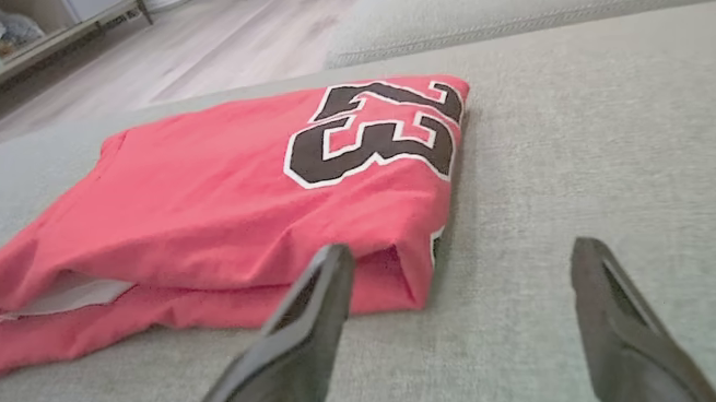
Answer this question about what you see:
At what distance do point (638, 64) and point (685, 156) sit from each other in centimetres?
9.9

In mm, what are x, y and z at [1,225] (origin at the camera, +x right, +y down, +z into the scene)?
(-219, 16, 374)

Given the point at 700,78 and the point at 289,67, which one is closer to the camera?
the point at 700,78

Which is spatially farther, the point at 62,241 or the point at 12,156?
the point at 12,156

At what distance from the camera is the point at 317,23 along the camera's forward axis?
7.097 feet

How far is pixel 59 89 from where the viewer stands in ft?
8.048

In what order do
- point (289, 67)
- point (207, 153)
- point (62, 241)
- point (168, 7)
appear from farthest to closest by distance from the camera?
point (168, 7) → point (289, 67) → point (207, 153) → point (62, 241)

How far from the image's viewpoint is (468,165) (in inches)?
9.85

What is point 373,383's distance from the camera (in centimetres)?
17.6

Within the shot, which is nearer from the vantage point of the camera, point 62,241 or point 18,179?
point 62,241

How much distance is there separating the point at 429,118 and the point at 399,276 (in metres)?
0.078

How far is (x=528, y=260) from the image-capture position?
0.190 meters

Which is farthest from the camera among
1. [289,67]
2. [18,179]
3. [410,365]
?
[289,67]

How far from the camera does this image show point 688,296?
0.156m

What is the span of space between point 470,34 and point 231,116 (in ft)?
1.165

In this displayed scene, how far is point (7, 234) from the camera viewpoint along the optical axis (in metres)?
0.358

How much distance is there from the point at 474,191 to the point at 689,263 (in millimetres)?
93

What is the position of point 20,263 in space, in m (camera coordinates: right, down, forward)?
(-0.132, 0.025, 0.236)

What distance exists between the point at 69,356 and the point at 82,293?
1.02 inches

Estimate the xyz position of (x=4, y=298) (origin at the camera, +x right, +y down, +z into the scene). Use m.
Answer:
(-0.139, 0.039, 0.238)

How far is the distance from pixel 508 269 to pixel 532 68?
0.576 ft

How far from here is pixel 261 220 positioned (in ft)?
0.706

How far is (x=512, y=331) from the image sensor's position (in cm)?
17.1
